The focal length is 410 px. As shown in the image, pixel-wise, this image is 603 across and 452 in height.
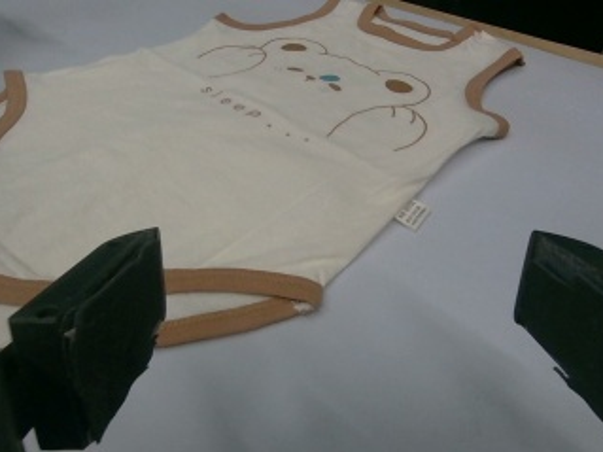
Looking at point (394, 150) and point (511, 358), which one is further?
point (394, 150)

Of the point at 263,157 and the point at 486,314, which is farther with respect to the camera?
the point at 263,157

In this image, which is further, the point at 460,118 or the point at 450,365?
the point at 460,118

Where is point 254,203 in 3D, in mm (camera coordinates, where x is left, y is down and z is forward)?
(24, -11, 209)

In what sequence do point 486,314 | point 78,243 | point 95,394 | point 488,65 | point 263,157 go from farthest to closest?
point 488,65, point 263,157, point 78,243, point 486,314, point 95,394

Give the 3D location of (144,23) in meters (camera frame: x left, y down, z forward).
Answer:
(0.156, -0.201, 0.404)

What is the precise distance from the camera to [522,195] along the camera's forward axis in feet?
0.726

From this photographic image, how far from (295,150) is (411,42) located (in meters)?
0.207

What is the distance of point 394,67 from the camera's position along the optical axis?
33.8 centimetres

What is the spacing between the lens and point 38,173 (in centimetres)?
22.4

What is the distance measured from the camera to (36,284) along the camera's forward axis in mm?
168

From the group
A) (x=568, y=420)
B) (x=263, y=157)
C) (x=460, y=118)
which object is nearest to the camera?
(x=568, y=420)

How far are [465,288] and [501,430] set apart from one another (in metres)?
0.058

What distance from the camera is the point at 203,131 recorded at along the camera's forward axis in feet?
0.843

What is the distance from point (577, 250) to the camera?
7.9cm

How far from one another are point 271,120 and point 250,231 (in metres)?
0.104

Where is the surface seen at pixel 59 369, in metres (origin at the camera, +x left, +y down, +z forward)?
(0.033, 0.019, 0.055)

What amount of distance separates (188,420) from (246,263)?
6.8cm

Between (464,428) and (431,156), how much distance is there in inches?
6.15

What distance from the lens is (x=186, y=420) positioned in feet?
0.435

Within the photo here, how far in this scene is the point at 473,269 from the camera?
182 millimetres

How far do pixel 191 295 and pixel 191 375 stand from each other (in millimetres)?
34

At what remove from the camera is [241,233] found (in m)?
0.193
